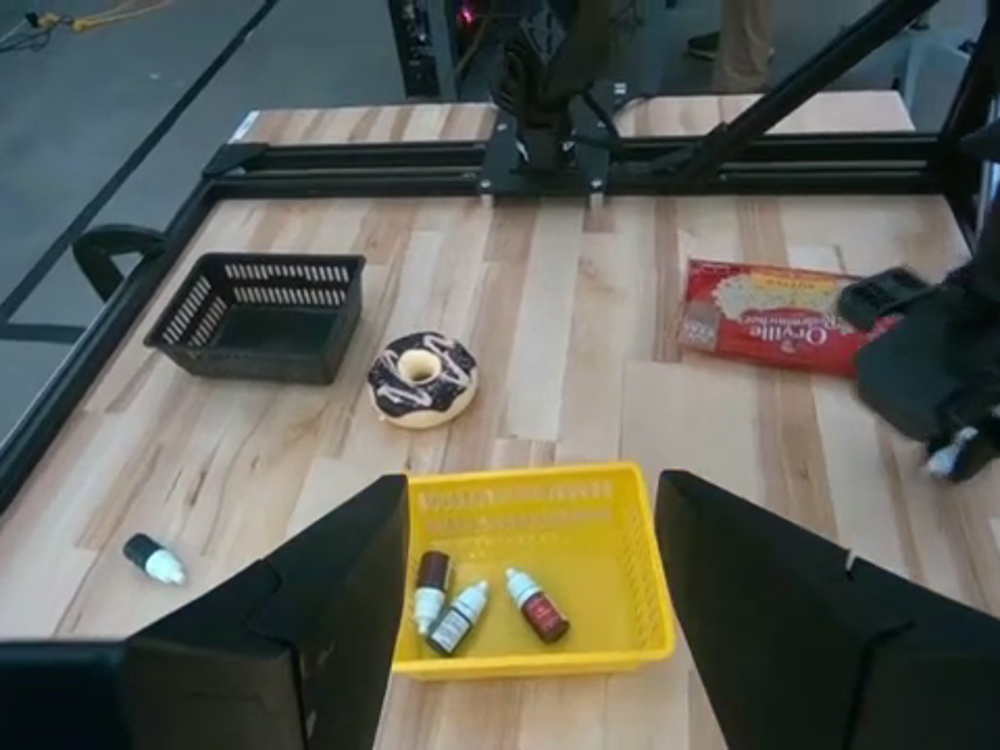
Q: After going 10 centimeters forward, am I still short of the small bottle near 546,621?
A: Yes.
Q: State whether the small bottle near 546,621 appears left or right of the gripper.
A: Right.
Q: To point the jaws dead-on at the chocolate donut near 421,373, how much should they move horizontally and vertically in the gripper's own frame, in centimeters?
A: Left: 5.5 centimeters, down: 11.3 centimeters.
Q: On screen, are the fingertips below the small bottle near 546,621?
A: No.
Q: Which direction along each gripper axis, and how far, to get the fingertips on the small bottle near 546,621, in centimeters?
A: Right: 2.8 centimeters, down: 20.4 centimeters, forward: 21.8 centimeters.
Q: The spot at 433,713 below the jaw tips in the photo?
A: Yes.
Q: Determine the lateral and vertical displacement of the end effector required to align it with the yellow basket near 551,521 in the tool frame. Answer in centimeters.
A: Right: 3.5 centimeters, down: 17.6 centimeters.
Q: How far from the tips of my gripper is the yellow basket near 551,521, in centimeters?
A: 33.2 centimeters.
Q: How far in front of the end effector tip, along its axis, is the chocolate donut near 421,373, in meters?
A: 0.385 meters.
